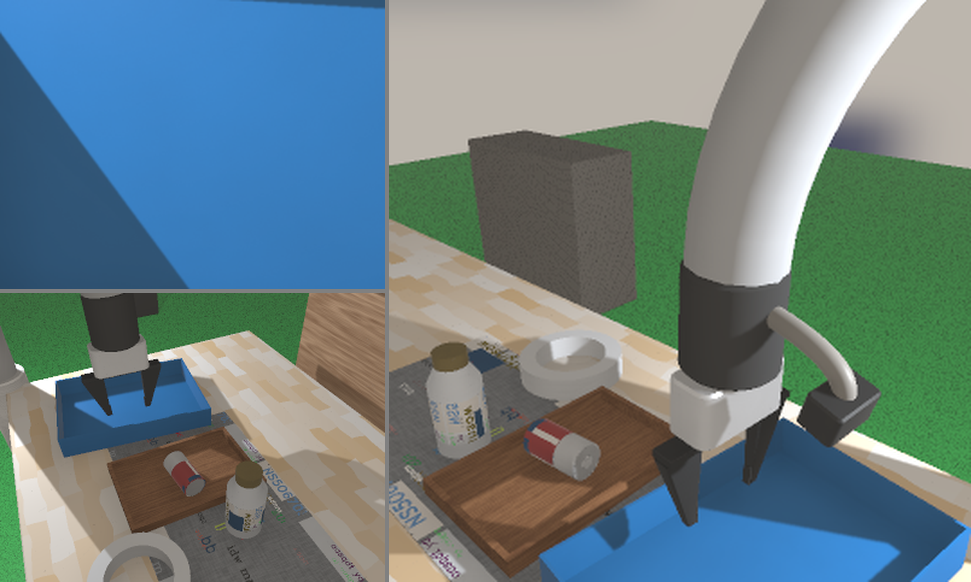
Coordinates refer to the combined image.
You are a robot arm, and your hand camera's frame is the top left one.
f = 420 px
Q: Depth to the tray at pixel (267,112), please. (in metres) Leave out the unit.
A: 0.144
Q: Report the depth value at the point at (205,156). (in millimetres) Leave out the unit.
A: 150
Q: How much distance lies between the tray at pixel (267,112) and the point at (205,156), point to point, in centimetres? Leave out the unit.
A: 2.7
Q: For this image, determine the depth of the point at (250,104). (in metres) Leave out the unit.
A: 0.144
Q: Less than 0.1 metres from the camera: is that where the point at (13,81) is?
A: No.
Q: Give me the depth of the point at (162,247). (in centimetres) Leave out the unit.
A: 16.1
